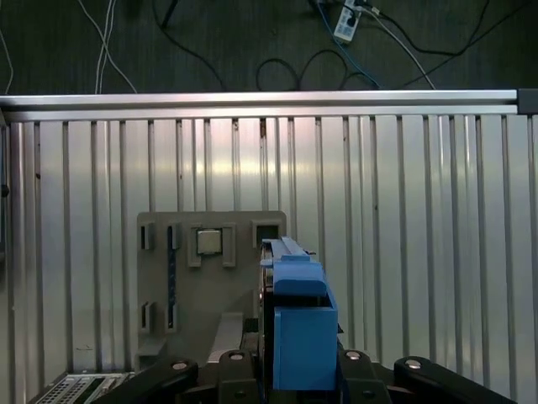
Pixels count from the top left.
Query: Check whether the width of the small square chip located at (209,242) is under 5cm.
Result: yes
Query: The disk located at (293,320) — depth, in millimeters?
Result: 107mm
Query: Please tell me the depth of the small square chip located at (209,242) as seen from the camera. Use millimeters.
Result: 458mm
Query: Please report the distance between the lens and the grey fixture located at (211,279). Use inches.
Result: 18in
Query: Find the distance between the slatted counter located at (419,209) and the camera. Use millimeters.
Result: 487mm
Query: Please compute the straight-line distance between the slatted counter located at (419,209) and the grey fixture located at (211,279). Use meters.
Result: 0.32m
